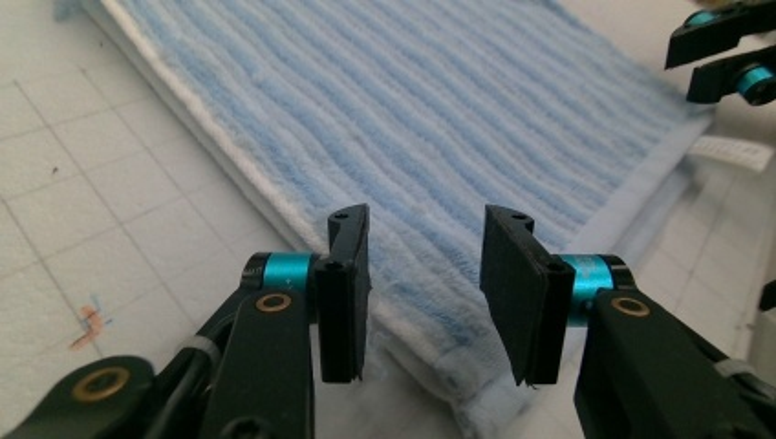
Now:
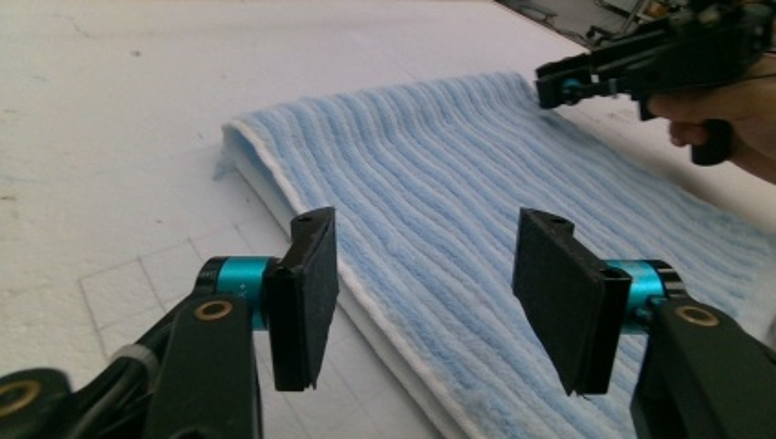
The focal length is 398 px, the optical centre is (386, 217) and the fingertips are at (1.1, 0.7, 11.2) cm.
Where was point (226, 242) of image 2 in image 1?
[67, 86]
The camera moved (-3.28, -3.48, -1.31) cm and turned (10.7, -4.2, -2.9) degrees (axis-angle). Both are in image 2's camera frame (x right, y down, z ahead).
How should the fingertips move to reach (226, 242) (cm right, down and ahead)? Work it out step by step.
Match in image 1: (67, 86)
Lens distortion: small
Corrected for the turn = (67, 86) rotated by (-10.7, 4.2, 2.9) degrees = (129, 155)
Disparity in x = 129 - 226 = -97 px
Pixels from centre = 129 - 386 = -257 px
Depth = (focal length * move right - pixels from centre * move ahead) / disparity = (398 * (-3.28) - (-257) * (-1.31)) / (-97) = (-1305.44 - 336.67) / (-97) = -1642.11 / (-97) = 16.9 cm
Right of the camera = (x - centre x) * depth / focal length = (226 - 386) * 16.9 / 398 = -6.8 cm
Down from the camera = (y - centre y) * depth / focal length = (242 - 217) * 16.9 / 398 = 1.1 cm
From the fingertips = (right, down, depth) - fingertips = (-6.8, 1.1, 16.9) - (1.1, 0.7, 11.2) = (-7.9, 0.4, 5.7) cm
Is that point where the fingertips would close? no
